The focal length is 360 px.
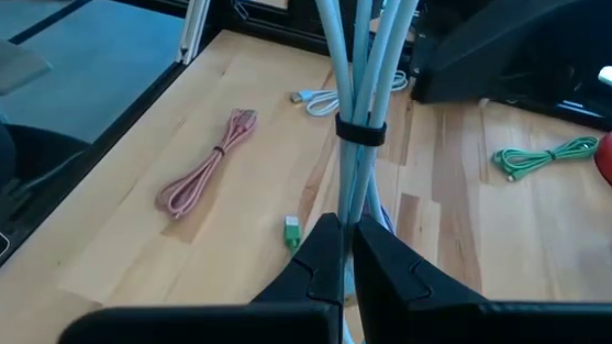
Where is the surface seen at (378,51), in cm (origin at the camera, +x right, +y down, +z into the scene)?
(1.7, -2.9, 8.3)

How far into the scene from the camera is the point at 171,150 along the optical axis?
0.399 meters

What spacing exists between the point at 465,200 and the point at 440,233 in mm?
60

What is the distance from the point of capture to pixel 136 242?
0.327m

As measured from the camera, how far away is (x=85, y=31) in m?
1.974

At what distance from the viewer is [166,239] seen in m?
0.332

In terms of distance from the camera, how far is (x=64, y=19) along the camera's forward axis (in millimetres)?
2032

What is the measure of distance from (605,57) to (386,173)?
0.295m

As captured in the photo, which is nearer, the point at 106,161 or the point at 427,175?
the point at 106,161

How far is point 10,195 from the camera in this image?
30.6 cm

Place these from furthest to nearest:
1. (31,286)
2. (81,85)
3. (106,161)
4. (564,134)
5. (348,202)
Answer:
(81,85) > (564,134) > (106,161) > (31,286) > (348,202)

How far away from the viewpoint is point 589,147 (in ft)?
1.493

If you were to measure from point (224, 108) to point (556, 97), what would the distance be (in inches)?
14.97

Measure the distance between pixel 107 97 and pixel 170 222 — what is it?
1574mm

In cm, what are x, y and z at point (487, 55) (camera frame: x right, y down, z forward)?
(5.0, -3.2, 9.6)

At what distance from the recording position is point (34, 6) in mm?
2088

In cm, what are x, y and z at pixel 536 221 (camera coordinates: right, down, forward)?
(25.6, 5.5, 38.5)

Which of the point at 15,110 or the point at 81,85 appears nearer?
the point at 15,110

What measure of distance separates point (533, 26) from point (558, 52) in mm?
28

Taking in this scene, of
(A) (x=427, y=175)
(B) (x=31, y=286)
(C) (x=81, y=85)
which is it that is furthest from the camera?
(C) (x=81, y=85)

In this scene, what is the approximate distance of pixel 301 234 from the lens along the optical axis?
13.66 inches

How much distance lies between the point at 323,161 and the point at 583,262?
0.293m
